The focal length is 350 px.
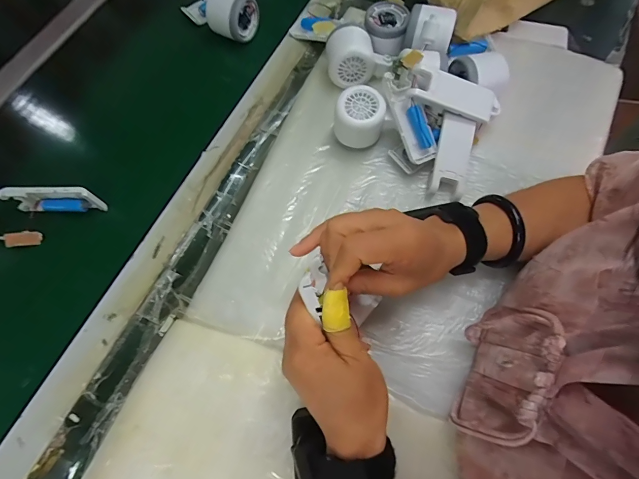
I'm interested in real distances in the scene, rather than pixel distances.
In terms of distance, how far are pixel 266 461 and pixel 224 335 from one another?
120 mm

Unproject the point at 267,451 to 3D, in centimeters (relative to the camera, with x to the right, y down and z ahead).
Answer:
(-4.7, 19.0, 31.3)

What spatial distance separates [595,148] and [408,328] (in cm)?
33.2

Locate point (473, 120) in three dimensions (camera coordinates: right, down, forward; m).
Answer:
(0.176, -0.137, 0.400)

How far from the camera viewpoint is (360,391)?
236 mm

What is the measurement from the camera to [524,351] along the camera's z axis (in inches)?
10.49

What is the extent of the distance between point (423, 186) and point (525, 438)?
26.6 centimetres

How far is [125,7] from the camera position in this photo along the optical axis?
2.597ft

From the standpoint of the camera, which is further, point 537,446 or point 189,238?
point 189,238

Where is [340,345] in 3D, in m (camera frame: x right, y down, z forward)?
(0.015, 0.075, 0.246)

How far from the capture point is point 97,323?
14.45 inches

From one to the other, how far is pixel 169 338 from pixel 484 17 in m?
0.543

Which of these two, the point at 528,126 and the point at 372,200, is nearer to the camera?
the point at 372,200

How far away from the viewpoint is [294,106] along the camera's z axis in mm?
455

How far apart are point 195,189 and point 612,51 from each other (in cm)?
60.2

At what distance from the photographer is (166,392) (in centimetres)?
32.8

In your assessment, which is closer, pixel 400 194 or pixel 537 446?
pixel 537 446

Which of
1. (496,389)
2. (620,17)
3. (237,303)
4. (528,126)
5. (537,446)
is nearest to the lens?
(537,446)

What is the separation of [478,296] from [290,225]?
0.714 feet

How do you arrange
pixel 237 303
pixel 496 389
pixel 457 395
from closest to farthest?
1. pixel 496 389
2. pixel 457 395
3. pixel 237 303

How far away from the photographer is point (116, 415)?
32.8cm

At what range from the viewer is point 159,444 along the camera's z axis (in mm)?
312

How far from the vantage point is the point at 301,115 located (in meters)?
0.450
